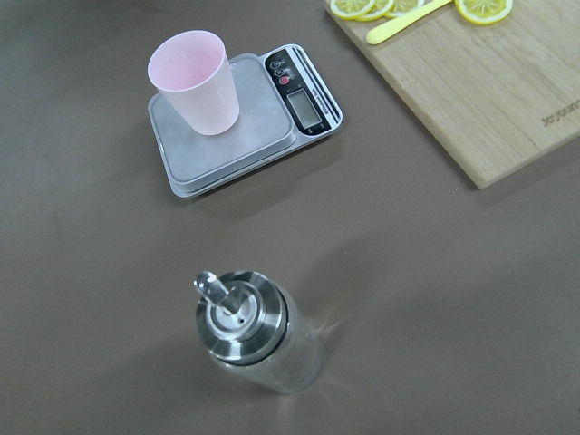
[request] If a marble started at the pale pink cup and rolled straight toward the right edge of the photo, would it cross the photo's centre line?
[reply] yes
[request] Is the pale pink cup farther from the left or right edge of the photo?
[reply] right
